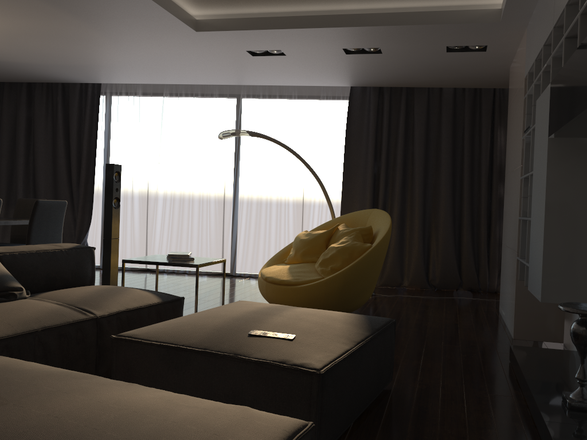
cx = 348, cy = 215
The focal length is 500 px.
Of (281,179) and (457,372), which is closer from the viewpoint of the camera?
(457,372)

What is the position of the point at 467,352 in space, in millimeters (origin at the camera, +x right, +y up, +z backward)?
(848, -987, -3615)

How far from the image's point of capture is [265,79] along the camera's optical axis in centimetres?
603

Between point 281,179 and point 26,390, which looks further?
point 281,179

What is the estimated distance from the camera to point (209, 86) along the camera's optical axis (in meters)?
6.92

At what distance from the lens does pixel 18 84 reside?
6950 mm

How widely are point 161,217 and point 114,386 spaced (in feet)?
18.9

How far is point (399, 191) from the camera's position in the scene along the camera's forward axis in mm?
6294

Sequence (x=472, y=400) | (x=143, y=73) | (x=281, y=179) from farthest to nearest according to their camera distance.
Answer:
(x=281, y=179) > (x=143, y=73) > (x=472, y=400)

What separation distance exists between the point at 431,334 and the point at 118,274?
4554mm

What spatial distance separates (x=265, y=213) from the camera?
22.6 ft

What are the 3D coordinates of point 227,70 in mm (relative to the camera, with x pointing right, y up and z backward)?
(-1375, 1633, -5708)

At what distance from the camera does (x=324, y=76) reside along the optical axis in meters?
5.79

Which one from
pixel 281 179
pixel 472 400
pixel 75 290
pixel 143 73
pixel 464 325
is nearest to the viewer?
pixel 472 400

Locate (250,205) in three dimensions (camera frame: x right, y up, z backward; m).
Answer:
(-1.34, 0.12, -6.83)

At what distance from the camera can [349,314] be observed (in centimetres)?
279

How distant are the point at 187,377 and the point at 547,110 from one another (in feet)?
7.95

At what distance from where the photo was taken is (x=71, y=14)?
4150mm

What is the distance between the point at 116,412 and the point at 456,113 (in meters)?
5.58

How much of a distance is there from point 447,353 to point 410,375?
1.97 feet

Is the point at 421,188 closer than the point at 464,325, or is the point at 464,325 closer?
the point at 464,325

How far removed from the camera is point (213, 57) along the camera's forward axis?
5.21 m

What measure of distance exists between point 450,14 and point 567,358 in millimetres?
2702
